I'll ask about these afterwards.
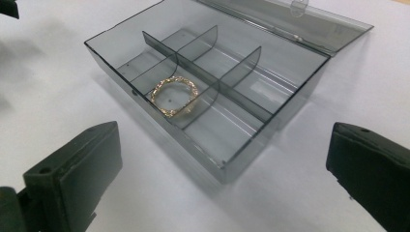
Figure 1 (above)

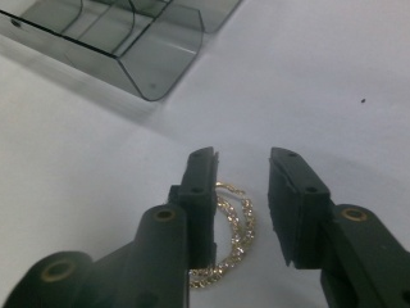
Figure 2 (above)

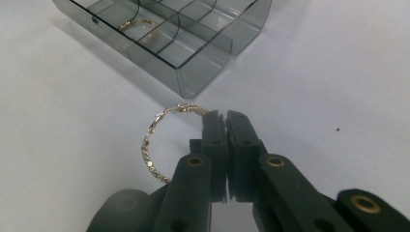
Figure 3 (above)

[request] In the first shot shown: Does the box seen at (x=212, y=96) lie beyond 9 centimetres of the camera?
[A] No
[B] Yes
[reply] B
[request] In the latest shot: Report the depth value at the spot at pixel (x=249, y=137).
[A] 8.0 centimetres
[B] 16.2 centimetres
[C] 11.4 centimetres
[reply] A
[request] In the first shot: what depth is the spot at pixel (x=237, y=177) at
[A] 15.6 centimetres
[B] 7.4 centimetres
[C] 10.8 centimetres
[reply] A
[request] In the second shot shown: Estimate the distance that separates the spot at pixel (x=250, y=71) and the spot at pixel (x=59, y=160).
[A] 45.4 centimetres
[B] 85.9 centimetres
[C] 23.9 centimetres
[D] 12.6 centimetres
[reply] D
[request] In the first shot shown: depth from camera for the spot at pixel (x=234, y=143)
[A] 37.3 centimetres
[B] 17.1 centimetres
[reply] B
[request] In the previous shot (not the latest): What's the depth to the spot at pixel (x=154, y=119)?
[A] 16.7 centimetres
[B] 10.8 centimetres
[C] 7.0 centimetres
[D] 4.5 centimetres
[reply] A
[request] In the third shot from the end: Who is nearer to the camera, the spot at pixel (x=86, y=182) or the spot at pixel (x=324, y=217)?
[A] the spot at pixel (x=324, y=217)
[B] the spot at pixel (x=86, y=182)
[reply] B
